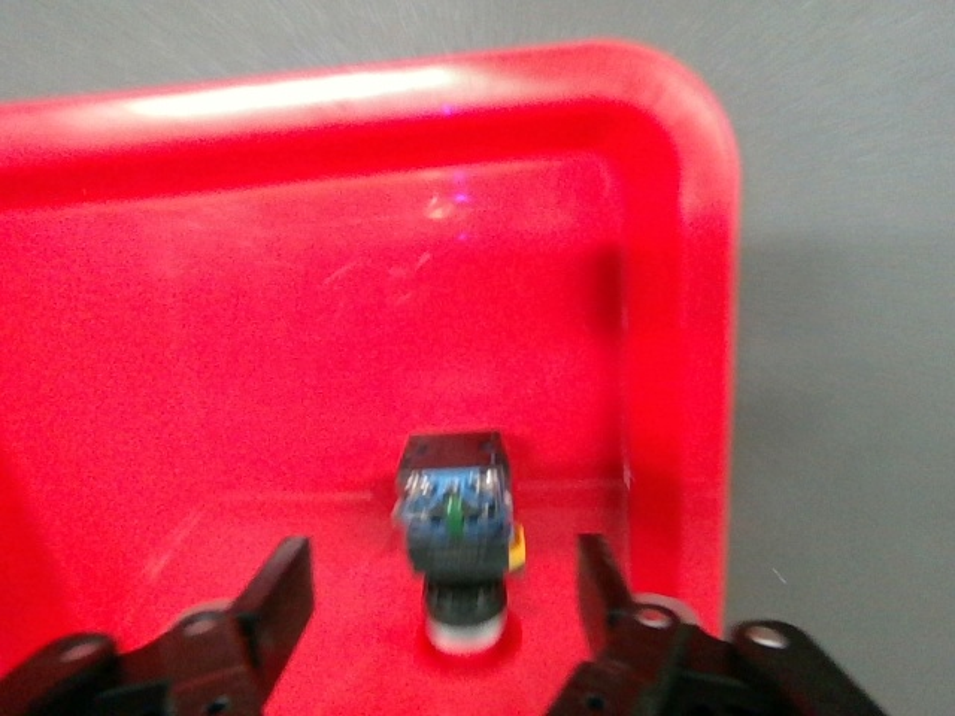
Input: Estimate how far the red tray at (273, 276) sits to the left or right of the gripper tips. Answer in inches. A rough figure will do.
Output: Left by 2 in
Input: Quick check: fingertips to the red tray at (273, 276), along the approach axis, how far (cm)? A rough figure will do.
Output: About 3 cm
